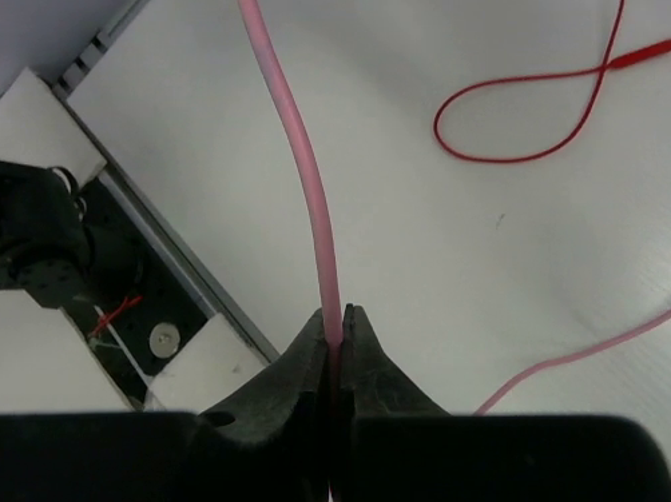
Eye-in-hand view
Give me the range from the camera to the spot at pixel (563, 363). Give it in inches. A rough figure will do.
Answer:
Looks like 13 in.
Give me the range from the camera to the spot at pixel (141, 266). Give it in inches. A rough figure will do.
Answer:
Looks like 18 in.
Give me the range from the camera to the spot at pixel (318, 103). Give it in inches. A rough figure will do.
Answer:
Looks like 18 in.
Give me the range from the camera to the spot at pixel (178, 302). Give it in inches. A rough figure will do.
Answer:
Looks like 18 in.
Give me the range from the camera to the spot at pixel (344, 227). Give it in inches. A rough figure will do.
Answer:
Looks like 16 in.
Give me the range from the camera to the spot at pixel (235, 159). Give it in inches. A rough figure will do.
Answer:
Looks like 18 in.
